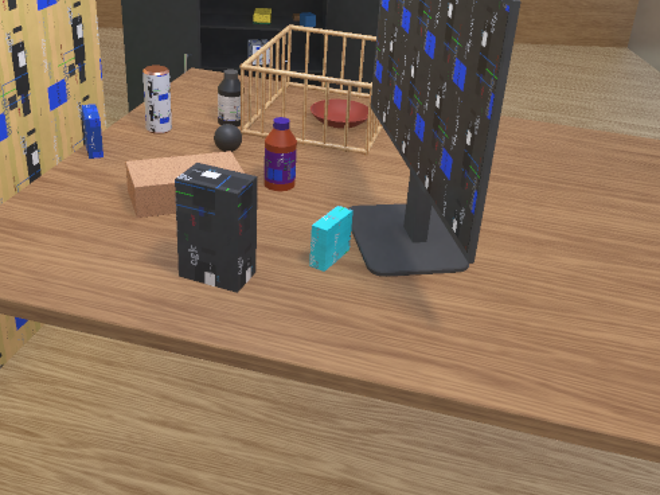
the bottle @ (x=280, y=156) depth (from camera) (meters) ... 1.42
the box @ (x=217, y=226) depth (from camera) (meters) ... 1.12
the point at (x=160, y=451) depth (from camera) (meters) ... 1.73
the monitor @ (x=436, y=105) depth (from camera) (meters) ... 1.13
